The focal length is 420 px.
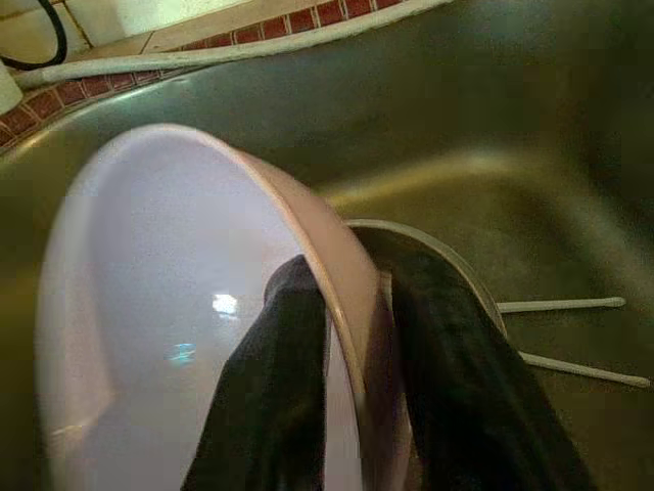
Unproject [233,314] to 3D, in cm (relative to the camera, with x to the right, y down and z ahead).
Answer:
(-3.9, 3.1, 17.1)

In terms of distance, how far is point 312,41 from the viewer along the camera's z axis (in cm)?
26.8

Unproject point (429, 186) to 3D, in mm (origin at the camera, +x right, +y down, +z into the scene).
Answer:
(87, -45, 349)

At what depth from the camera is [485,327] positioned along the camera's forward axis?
64mm

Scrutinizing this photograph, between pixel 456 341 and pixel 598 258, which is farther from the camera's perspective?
pixel 598 258

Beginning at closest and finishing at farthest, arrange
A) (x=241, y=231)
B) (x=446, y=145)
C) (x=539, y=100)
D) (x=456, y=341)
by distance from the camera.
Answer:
(x=456, y=341), (x=241, y=231), (x=539, y=100), (x=446, y=145)

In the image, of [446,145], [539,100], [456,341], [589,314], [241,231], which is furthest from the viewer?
[446,145]

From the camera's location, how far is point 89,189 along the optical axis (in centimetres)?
14.7

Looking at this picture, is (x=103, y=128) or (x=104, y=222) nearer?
(x=104, y=222)

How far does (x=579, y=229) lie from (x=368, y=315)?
27.8cm

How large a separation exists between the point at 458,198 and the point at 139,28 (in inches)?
11.95

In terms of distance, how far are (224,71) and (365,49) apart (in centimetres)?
9.7

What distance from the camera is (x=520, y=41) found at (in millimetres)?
270

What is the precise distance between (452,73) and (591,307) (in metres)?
0.184

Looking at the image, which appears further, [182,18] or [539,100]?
[182,18]

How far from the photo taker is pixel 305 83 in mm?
287

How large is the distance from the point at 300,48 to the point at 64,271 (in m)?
0.197

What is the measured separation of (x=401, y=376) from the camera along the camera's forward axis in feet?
0.263

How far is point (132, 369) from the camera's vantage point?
179 mm

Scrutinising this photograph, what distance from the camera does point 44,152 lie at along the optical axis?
0.908 ft

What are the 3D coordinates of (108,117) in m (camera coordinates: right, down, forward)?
(-0.155, -0.086, 0.287)

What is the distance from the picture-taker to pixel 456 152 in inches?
13.45

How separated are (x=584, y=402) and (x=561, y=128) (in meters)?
0.187
